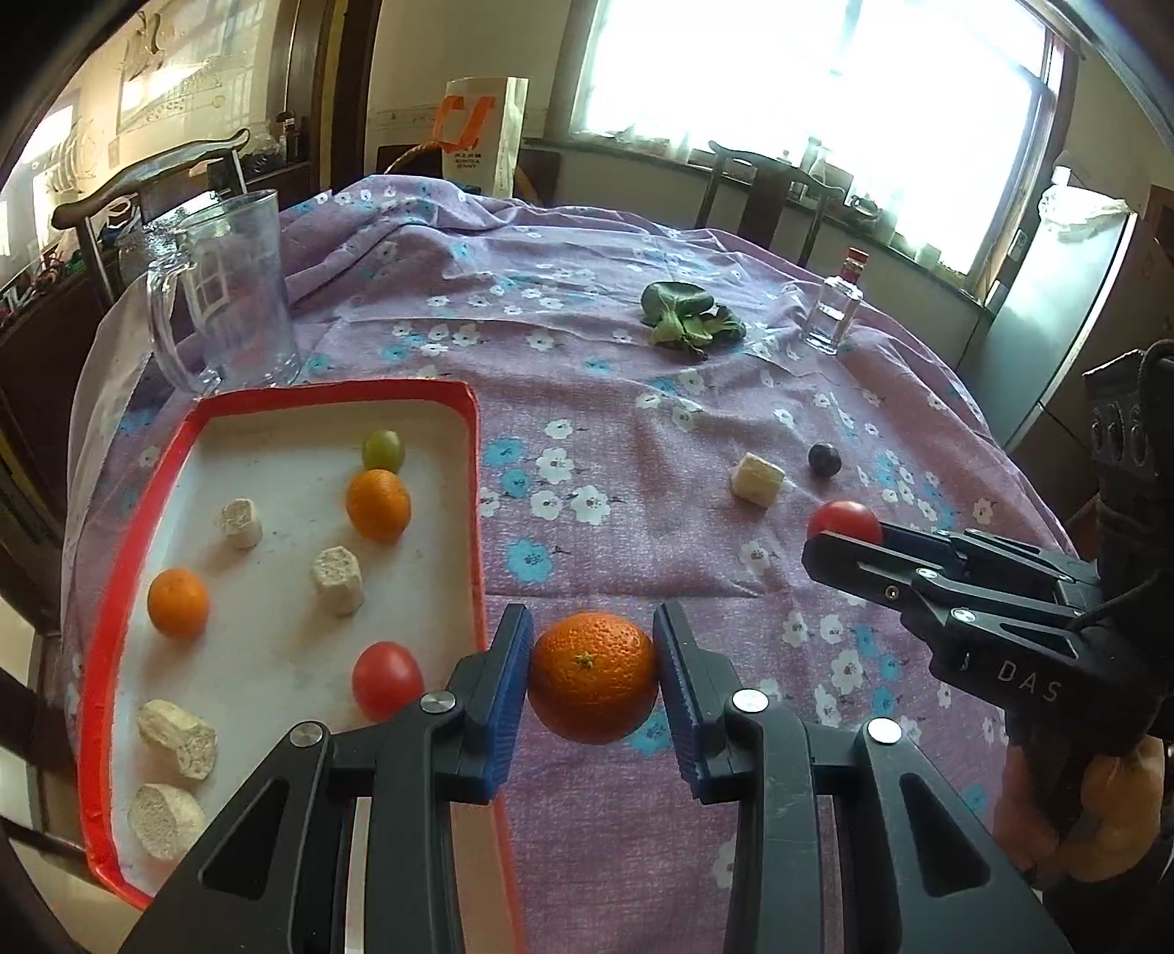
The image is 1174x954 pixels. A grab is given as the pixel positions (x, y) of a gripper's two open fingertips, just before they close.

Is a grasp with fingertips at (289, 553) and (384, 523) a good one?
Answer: No

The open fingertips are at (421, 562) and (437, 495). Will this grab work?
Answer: No

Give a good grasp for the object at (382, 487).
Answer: [[335, 536], [431, 507]]

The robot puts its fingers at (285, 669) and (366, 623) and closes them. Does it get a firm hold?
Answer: No

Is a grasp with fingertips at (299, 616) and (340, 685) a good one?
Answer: No

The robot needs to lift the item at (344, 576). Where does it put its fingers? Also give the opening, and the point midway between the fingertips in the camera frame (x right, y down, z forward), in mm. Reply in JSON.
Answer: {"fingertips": [[305, 616], [384, 570]], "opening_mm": 45, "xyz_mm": [-116, 42, 184]}

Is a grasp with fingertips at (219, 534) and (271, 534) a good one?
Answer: Yes

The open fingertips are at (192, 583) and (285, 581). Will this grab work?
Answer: No

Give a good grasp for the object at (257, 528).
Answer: [[215, 556], [276, 509]]

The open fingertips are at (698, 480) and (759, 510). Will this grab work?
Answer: No

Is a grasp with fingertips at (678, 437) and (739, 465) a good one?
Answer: No

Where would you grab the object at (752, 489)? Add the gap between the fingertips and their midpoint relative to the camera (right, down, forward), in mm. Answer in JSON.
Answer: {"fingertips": [[714, 466], [789, 512]], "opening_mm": 58, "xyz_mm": [103, -9, 282]}

